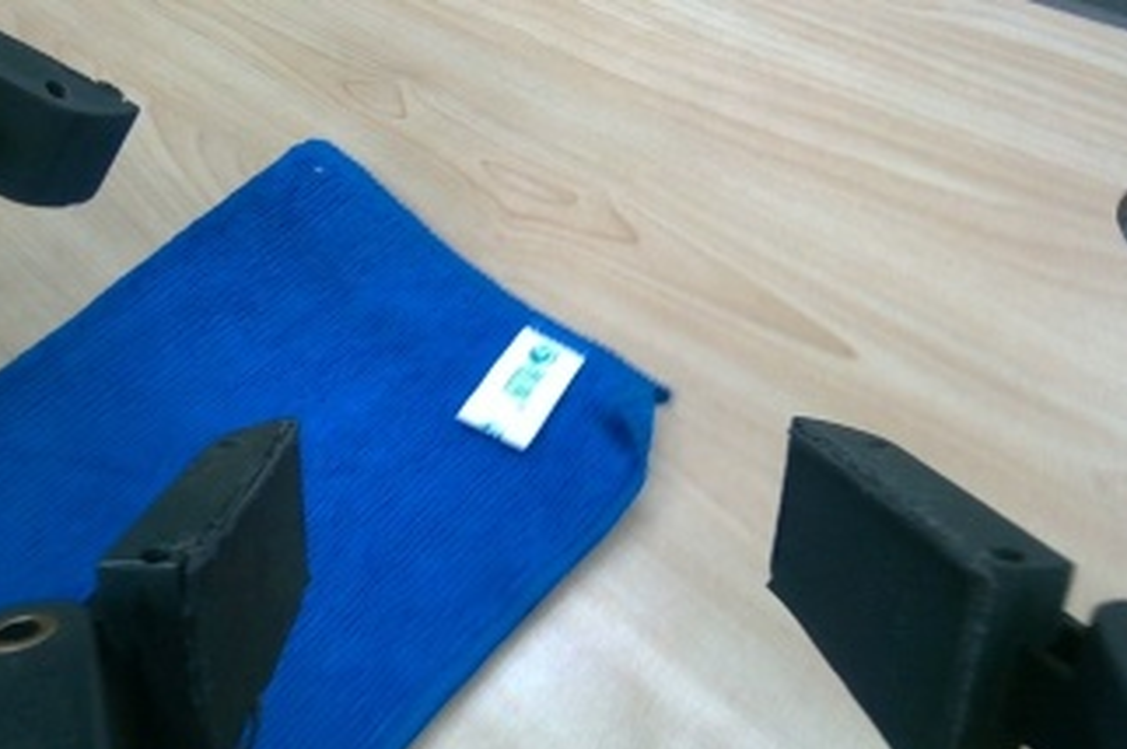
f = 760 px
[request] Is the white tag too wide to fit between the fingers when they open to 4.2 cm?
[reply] no
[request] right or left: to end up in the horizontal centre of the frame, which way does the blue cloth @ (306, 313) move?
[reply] right
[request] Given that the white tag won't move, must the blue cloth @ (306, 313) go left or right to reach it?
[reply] right
